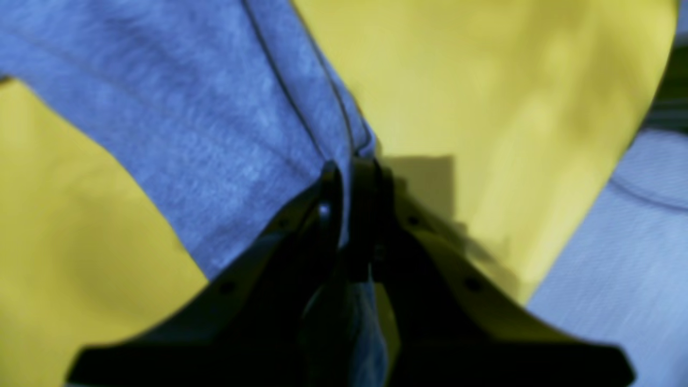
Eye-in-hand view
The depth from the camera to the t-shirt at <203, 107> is 12.8 cm.
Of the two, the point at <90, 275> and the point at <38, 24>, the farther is the point at <90, 275>.
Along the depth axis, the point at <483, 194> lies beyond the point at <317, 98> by 2.1 cm.
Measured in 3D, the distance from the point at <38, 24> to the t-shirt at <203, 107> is 8.9 cm.
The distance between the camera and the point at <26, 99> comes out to 14.0 cm.
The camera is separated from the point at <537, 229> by 14.6 cm.
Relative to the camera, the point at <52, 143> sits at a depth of 14.5 cm.
